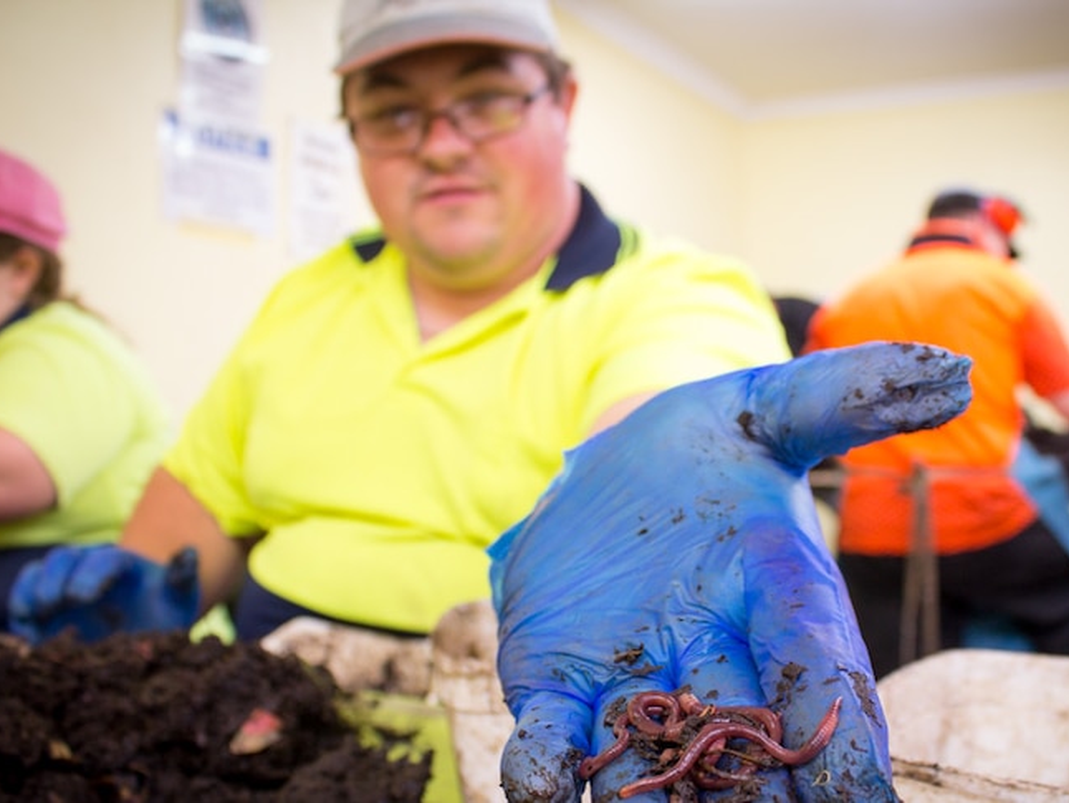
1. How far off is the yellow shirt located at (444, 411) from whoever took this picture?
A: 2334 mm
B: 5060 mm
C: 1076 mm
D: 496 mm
C
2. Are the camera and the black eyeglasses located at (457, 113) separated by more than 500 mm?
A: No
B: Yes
B
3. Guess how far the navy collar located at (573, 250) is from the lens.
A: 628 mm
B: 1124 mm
B
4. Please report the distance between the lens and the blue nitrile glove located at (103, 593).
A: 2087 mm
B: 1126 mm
B
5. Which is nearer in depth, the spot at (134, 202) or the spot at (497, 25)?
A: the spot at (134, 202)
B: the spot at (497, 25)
B
